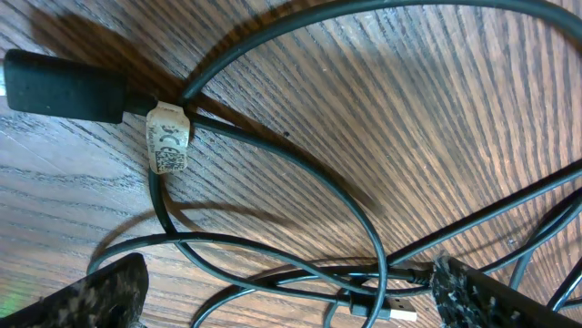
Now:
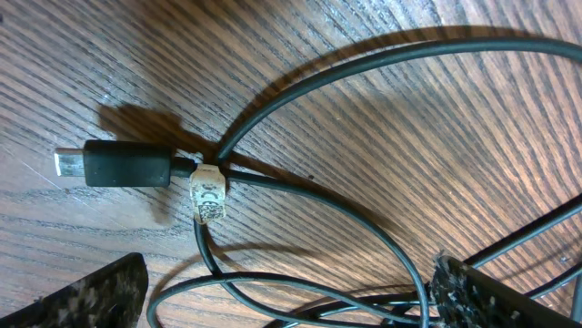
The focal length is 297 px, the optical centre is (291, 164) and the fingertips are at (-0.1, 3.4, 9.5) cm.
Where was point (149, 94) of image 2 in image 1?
[101, 4]
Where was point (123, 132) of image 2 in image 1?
[63, 50]
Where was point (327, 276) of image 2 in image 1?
[289, 244]
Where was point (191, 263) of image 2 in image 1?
[142, 220]
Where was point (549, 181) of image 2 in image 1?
[516, 165]
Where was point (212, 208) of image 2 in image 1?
[171, 156]
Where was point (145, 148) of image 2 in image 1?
[92, 71]
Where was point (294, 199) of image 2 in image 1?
[264, 156]
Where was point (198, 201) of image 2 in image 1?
[156, 146]
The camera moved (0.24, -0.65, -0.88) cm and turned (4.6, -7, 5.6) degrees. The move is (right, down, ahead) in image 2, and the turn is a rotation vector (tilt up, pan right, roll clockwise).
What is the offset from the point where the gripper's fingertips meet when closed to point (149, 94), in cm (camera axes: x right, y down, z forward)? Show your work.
Match in image 1: (101, 4)
Lens distortion: small
With the camera's turn undone = (101, 4) rotated by (-4.6, 7, -5.6) degrees = (142, 58)
Parallax in y = 58 - 94 = -36 px
Pixels from centre = 58 - 164 = -106 px
Depth = (focal length × move down - pixels from centre × move ahead) / parallax = (297 × (-0.65) - (-106) × (-0.88)) / (-36) = (-193.05 - 93.28) / (-36) = -286.33 / (-36) = 8.0 cm
Right of the camera = (x - centre x) × depth / focal length = (149 - 291) × 8.0 / 297 = -3.8 cm
Down from the camera = (y - centre y) × depth / focal length = (94 - 164) × 8.0 / 297 = -1.9 cm
From the fingertips = (right, down, depth) - fingertips = (-3.8, -1.9, 8.0) - (-0.1, 3.4, 9.5) = (-3.7, -5.3, -1.5) cm
Would the fingertips close on that exact spot? no
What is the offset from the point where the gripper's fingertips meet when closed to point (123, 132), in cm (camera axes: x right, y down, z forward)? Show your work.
Match in image 1: (63, 50)
Lens distortion: small
With the camera's turn undone = (63, 50) rotated by (-4.6, 7, -5.6) degrees = (113, 103)
Parallax in y = 103 - 132 = -29 px
Pixels from centre = 103 - 164 = -61 px
Depth = (focal length × move down - pixels from centre × move ahead) / parallax = (297 × (-0.65) - (-61) × (-0.88)) / (-29) = (-193.05 - 53.68) / (-29) = -246.73 / (-29) = 8.5 cm
Right of the camera = (x - centre x) × depth / focal length = (123 - 291) × 8.5 / 297 = -4.8 cm
Down from the camera = (y - centre y) × depth / focal length = (132 - 164) × 8.5 / 297 = -0.9 cm
From the fingertips = (right, down, depth) - fingertips = (-4.8, -0.9, 8.5) - (-0.1, 3.4, 9.5) = (-4.7, -4.3, -1.0) cm
Would the fingertips close on that exact spot? no
